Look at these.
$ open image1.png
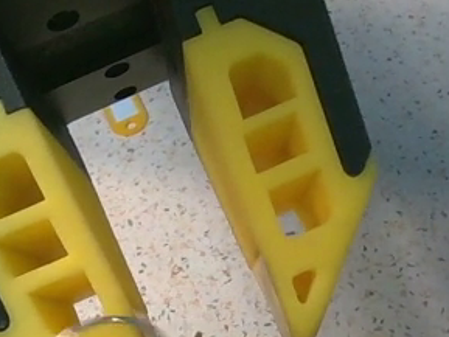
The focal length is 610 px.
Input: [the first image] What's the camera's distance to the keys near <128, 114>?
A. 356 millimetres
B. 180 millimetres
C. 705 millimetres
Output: A
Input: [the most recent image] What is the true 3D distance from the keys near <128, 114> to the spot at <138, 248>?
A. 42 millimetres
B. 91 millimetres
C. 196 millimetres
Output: B
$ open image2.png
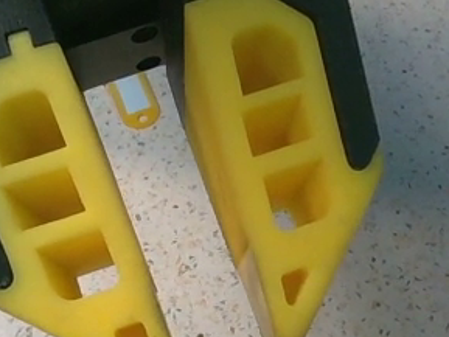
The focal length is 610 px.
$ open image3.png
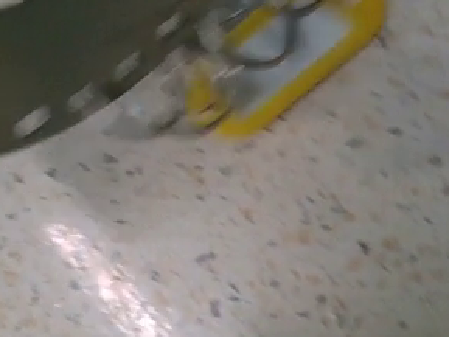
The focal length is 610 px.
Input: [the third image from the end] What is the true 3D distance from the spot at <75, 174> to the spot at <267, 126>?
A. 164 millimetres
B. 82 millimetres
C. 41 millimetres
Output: C
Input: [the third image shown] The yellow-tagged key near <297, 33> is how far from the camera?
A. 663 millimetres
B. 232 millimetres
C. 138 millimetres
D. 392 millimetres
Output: C
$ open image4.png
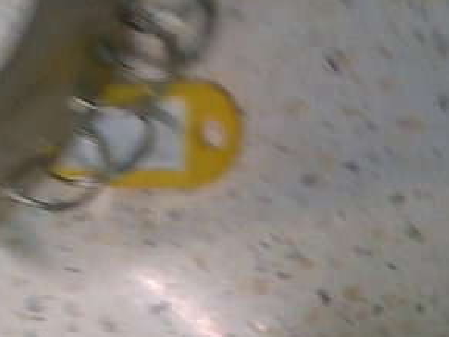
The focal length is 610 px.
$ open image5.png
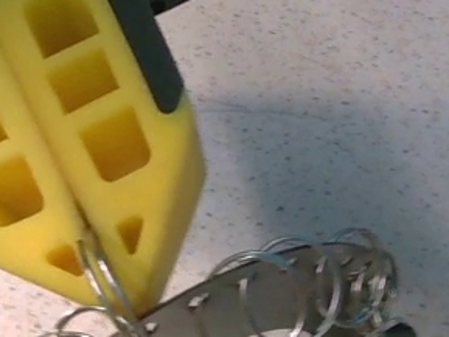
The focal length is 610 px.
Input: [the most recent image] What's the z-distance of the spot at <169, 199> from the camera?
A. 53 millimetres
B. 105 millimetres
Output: B
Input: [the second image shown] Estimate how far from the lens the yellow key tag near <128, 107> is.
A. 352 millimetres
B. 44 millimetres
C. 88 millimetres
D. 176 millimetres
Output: A
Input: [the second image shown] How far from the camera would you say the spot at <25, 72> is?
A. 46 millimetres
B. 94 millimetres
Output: B
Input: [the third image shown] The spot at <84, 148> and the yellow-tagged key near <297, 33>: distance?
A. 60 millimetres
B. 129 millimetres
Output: A
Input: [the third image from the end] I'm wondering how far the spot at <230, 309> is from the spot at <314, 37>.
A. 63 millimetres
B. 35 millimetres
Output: A
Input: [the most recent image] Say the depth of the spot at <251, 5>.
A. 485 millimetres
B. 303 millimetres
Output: A
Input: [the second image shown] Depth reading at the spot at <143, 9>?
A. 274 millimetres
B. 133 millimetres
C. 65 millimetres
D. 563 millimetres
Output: B
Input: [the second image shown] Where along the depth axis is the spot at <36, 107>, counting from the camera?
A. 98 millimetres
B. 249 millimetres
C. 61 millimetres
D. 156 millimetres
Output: A
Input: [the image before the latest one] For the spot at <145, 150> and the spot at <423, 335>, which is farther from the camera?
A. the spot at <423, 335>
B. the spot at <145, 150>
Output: B
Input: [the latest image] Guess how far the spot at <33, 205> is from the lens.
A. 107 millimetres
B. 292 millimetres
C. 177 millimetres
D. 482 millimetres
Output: A
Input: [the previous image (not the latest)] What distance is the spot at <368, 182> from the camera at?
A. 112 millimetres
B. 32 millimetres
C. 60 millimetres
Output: A
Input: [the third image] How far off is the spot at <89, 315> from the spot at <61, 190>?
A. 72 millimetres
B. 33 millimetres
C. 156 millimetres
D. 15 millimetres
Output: B
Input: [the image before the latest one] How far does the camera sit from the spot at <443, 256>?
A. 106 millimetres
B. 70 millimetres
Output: A
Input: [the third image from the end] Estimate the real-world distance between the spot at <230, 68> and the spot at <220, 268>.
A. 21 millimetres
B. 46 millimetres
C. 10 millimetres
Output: B
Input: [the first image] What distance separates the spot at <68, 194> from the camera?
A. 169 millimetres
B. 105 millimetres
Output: B
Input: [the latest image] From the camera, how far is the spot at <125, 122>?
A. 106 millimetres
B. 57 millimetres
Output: A
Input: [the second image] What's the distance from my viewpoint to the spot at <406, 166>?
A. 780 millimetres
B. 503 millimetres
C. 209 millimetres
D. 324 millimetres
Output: D
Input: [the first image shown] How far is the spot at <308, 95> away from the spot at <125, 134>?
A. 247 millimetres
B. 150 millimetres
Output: A
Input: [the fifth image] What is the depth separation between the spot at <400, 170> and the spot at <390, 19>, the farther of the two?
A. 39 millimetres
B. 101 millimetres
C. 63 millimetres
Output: B
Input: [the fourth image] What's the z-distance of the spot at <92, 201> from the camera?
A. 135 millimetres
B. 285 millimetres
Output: A
